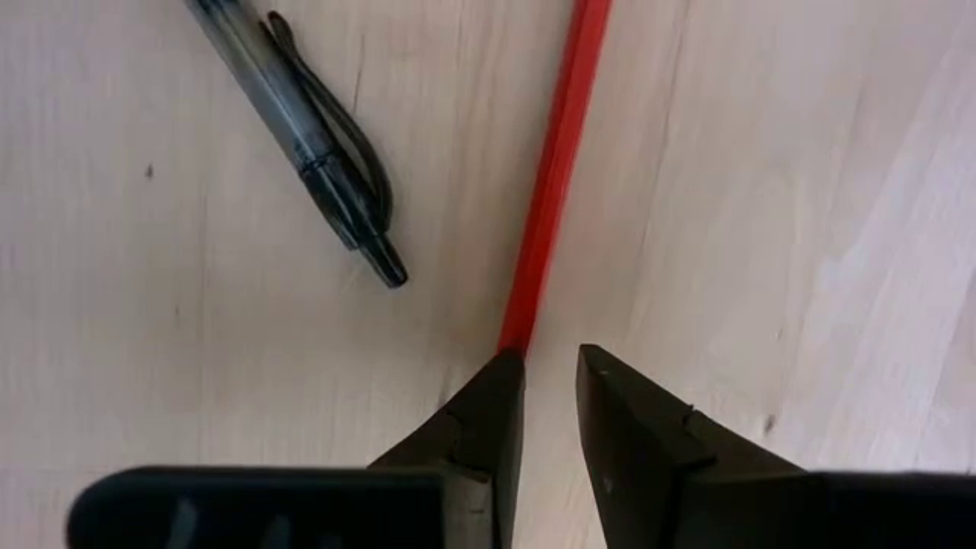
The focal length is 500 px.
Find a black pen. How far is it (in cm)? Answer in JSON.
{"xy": [305, 138], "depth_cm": 8.2}
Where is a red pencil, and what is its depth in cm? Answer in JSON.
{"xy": [552, 168], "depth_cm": 8.8}
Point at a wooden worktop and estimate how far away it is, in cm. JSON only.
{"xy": [793, 199], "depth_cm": 9.7}
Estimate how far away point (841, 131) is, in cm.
9.4
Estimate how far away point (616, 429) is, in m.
0.074
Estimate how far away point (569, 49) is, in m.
0.084
